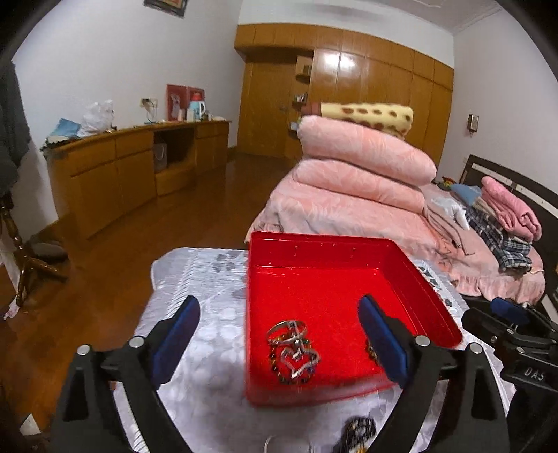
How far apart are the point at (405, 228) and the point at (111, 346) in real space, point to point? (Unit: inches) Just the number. 49.2
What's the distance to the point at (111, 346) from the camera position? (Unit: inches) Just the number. 22.1
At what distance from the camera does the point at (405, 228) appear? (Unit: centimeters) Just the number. 73.5
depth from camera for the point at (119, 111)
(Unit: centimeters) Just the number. 123.4
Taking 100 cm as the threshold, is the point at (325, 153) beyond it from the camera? no
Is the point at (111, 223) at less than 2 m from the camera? yes
